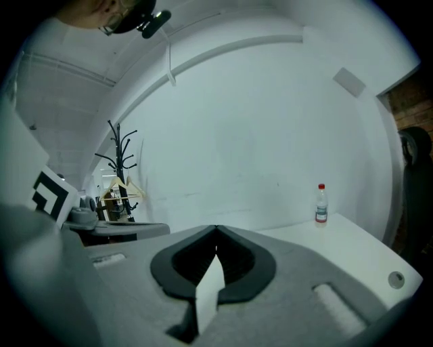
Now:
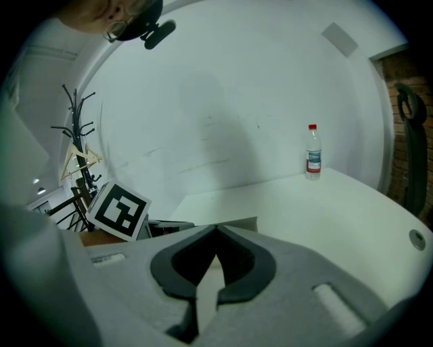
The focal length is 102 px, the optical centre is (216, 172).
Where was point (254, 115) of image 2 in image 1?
[275, 175]
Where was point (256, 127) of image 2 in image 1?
[276, 185]
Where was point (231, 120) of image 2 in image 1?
[256, 179]
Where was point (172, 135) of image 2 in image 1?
[209, 186]
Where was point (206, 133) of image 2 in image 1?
[236, 187]
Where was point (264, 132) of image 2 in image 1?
[282, 189]
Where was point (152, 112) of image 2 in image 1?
[192, 164]
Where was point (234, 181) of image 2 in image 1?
[256, 226]
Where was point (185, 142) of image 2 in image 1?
[219, 193]
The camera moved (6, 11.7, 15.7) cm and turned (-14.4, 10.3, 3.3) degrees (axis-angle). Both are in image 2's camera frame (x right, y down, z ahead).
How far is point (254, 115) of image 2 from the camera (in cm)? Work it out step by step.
In image 1: (275, 175)
Lens distortion: too large to triangulate
Estimated depth ≈ 40.2 cm
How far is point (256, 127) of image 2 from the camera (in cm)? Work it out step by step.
In image 1: (276, 185)
Lens distortion: too large to triangulate
Estimated depth ≈ 41.5 cm
